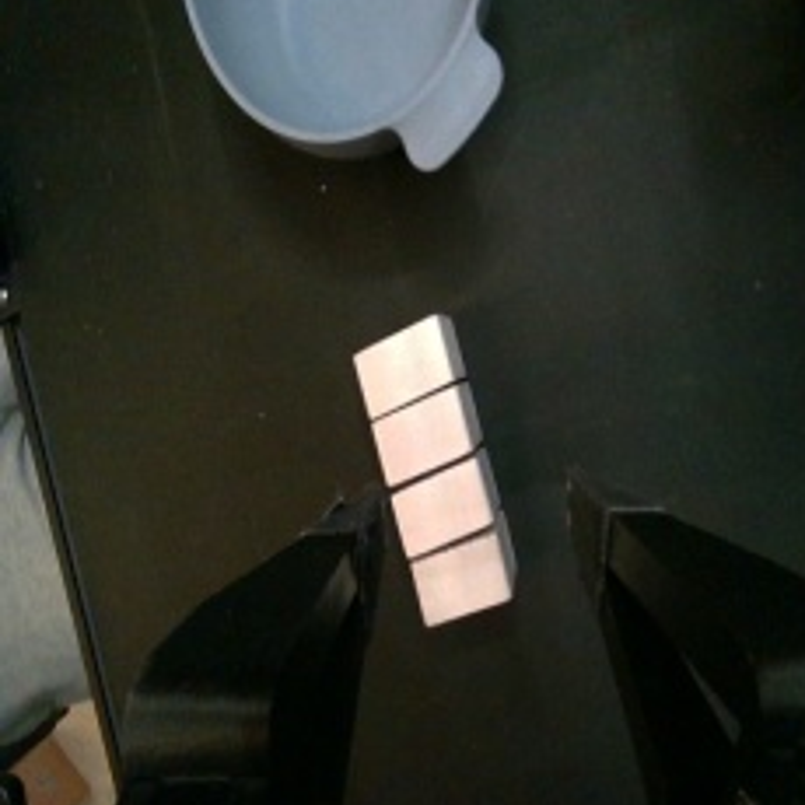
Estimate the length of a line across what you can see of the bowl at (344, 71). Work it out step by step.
Physical span ≈ 11.4 cm
Edges: (218, 82), (502, 82)
Span in pixels = 502 − 218 = 284 px
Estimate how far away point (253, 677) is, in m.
0.074
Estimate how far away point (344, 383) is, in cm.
26.6
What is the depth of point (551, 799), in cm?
25.6
